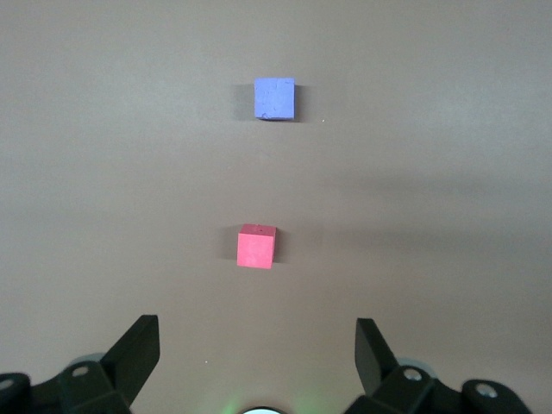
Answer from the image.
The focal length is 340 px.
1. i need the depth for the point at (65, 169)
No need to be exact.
614 millimeters.
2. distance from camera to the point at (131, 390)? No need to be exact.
126 millimeters.
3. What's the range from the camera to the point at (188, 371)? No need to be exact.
699 millimeters.
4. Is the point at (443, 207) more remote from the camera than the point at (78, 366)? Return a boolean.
True
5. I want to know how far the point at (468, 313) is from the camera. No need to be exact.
637 millimeters.
